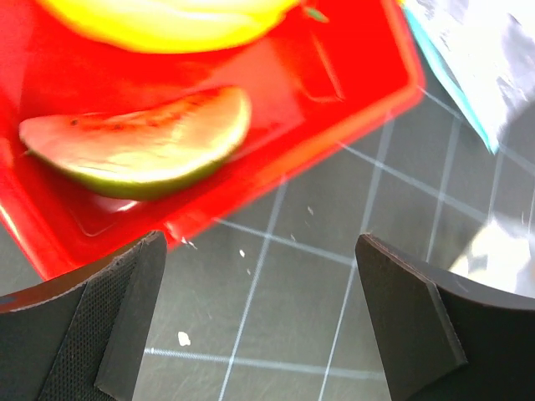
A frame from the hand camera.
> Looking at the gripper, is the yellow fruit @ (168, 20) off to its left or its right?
left
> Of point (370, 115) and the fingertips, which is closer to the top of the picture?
point (370, 115)
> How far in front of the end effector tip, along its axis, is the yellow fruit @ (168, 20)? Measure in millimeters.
121
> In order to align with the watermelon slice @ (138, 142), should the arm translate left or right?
left
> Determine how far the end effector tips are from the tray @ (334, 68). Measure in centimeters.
22.6
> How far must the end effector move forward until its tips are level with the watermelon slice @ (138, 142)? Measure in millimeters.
82
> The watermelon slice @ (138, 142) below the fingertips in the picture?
no
